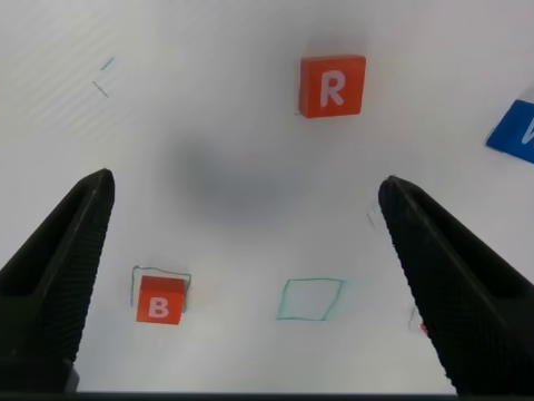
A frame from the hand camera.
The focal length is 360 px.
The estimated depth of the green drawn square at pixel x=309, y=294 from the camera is eleven inches.
